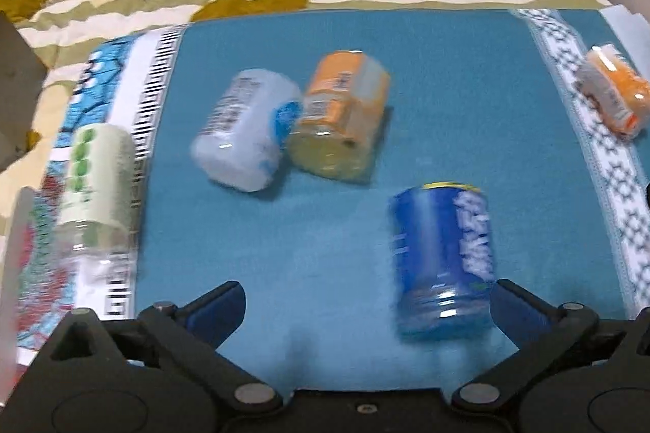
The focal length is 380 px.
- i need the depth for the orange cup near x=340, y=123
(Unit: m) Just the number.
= 0.245
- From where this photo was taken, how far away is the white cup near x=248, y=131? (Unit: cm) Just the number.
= 24.2
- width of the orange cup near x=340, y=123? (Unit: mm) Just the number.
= 58
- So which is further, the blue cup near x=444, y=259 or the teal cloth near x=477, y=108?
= teal cloth
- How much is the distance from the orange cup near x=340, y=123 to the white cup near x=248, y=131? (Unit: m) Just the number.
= 0.062
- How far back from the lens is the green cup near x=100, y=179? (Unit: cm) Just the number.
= 22.4
